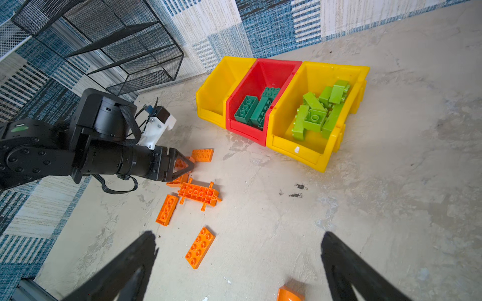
In the wrist view, how should the gripper be shifted to sit in line with the orange brick located at (198, 250)? Tell me briefly. -> Move 0.075 m to the left and 0.226 m down.
In the wrist view, how should the gripper be shifted to sit in line with the yellow bin located at (315, 75)? Tell me briefly. -> Move 0.165 m to the right and 0.055 m up.
how far is the yellow bin located at (315, 75) in front of gripper along the direction its pointing
Tell me briefly. -> Approx. 0.315 m.
Depth estimate for the orange brick located at (198, 250), please. Tell me briefly. -> Estimated at 0.329 m.
